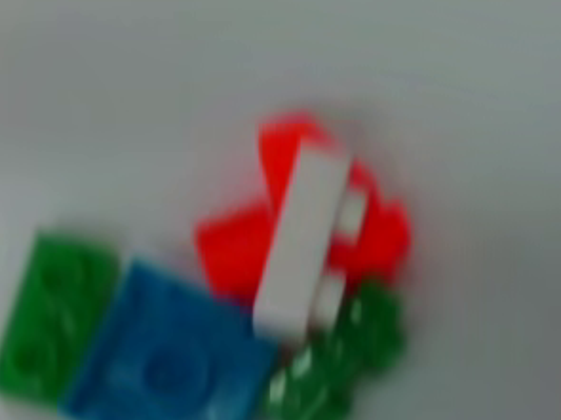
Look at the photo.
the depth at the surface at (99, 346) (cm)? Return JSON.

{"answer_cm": 21.6}

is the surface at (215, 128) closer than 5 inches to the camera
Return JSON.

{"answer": false}

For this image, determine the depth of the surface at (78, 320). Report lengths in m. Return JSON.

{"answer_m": 0.218}

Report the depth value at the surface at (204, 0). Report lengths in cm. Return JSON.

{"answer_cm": 24.7}

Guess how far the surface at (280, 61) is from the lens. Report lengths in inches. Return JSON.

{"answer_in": 9.5}

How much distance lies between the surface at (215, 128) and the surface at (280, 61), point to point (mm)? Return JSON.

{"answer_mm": 20}

